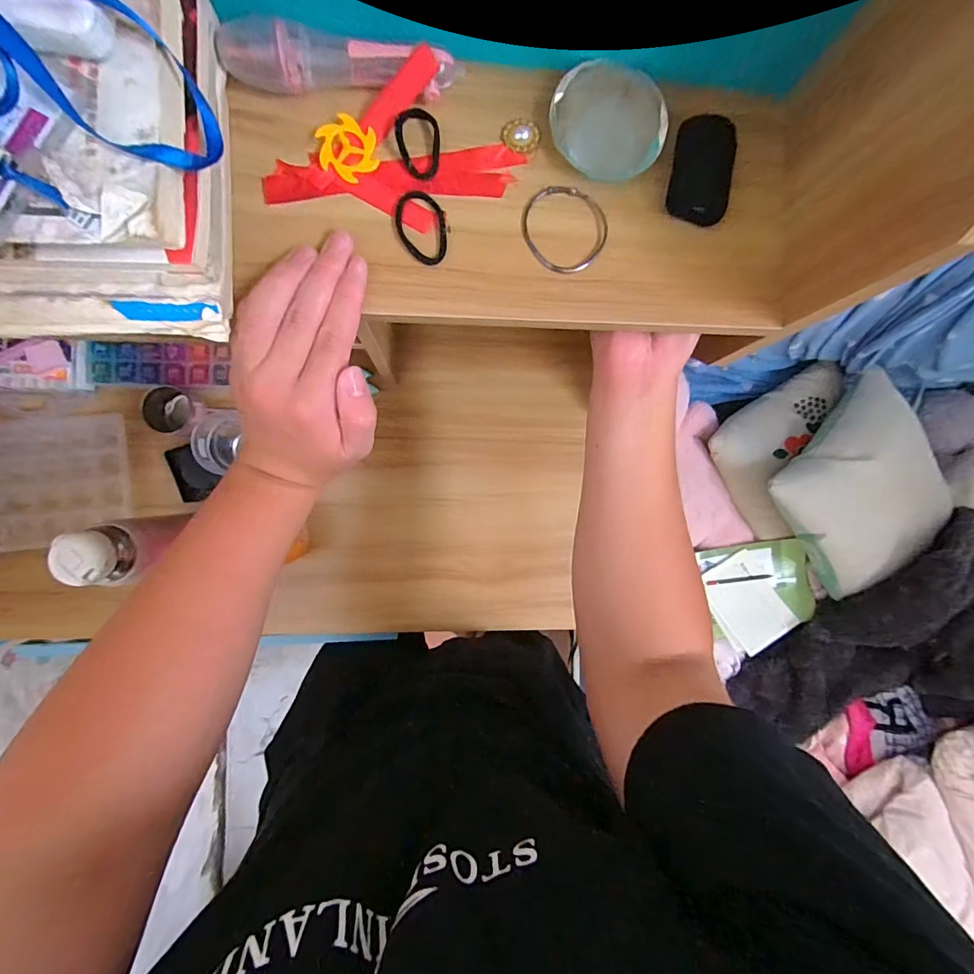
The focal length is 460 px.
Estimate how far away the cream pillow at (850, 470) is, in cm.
89.6
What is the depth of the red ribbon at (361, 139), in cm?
28.9
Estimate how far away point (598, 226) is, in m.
0.307
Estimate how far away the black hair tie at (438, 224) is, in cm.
30.2
